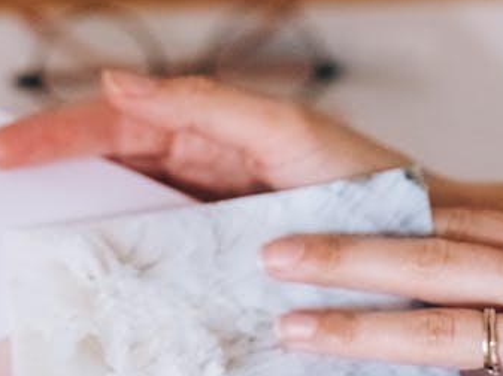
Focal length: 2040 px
Between the eyeglasses and the white fabric swatch photo, the object deeper in the scene is the eyeglasses.
Measured point to point, the white fabric swatch photo near column 196, row 337 and the eyeglasses near column 141, row 45 are 8.9 inches apart.
Between pixel column 484, row 141 and pixel column 150, row 354, the distance is 8.6 inches.
The camera depth at pixel column 484, row 141 is 31.1 inches.
The depth of pixel column 326, row 323 is 24.4 inches.
From where the picture was taken, pixel column 285, row 346 is about 24.6 inches away.
